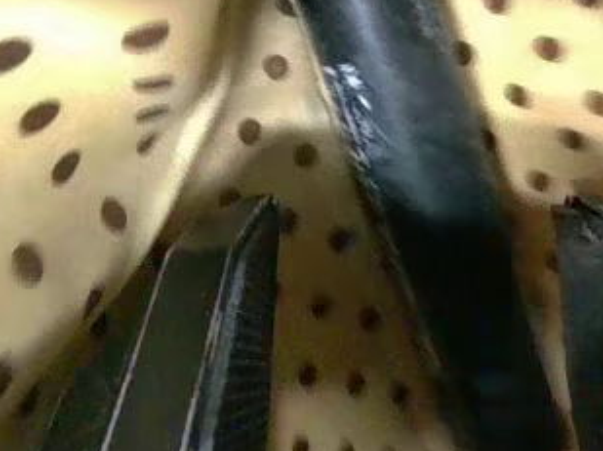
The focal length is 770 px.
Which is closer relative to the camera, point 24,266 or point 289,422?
point 24,266

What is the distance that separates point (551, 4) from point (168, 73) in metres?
0.054

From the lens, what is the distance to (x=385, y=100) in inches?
3.91

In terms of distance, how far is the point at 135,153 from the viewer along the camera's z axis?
3.44 inches

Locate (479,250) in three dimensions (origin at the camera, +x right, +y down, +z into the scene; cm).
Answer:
(2.5, 0.4, 10.9)

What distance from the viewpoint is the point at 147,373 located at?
0.069 m

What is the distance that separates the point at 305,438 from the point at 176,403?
0.195ft

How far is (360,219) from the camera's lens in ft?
0.374

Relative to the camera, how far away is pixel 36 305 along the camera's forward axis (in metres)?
0.080

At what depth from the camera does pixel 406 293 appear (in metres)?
0.114

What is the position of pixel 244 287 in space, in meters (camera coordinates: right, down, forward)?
(-0.006, 0.006, 0.078)

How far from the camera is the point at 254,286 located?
0.271ft

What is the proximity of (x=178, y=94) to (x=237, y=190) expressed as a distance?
25mm

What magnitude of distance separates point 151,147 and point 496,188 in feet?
0.164

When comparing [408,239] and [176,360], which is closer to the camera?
[176,360]

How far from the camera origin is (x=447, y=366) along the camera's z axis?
117mm

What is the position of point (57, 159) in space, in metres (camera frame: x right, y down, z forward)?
(-0.024, -0.007, 0.078)

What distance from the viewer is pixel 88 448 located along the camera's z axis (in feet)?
0.215

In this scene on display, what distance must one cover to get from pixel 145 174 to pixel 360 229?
0.119 ft

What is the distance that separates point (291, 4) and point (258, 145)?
0.79 inches
